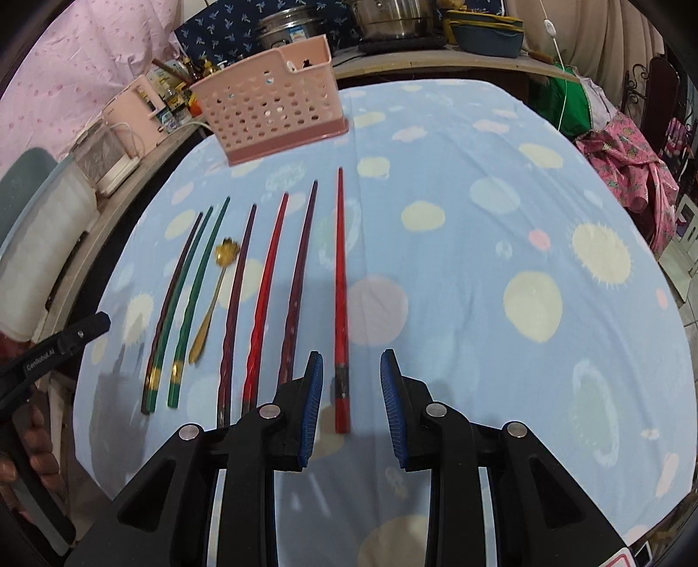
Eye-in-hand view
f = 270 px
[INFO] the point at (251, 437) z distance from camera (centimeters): 6.5
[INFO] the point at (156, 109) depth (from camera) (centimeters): 49.4
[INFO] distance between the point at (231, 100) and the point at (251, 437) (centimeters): 36.6
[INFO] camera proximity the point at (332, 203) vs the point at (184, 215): point at (332, 203)
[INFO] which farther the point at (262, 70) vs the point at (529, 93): point at (529, 93)
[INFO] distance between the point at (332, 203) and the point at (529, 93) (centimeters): 86.9
